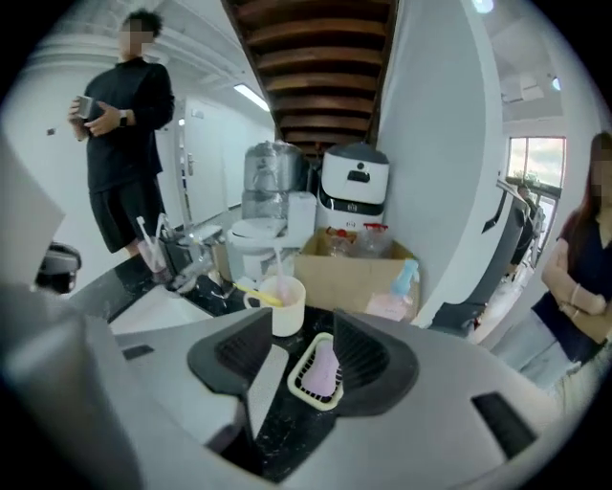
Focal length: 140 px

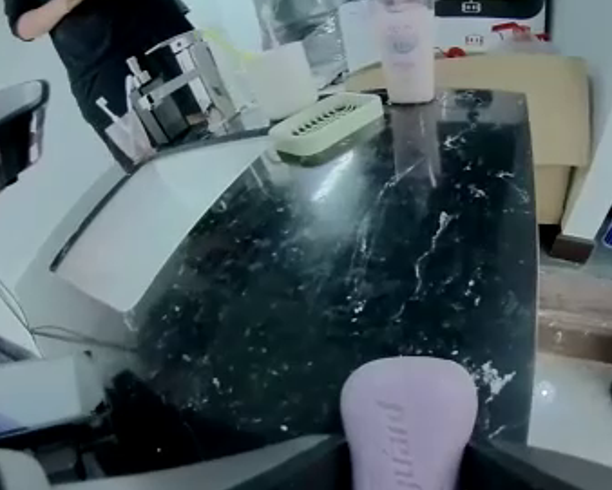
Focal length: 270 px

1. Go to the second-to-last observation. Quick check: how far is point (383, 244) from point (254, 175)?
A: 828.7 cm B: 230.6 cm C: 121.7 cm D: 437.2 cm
C
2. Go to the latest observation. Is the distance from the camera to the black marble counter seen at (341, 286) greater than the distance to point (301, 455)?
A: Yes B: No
A
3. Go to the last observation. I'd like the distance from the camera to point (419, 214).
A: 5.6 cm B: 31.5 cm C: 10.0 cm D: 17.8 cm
D
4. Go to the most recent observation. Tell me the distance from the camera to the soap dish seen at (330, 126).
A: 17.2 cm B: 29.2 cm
B
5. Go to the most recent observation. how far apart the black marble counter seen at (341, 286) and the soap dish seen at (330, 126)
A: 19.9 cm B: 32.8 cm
A
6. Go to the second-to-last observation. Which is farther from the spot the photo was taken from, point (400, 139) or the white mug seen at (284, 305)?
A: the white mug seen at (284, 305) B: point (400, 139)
B
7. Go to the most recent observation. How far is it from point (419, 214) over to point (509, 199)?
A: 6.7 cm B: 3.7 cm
A
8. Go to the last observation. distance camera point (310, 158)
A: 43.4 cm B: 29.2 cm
B
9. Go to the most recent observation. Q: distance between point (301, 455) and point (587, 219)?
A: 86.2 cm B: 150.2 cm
A
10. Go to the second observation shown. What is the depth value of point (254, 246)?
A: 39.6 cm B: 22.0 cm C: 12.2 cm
B
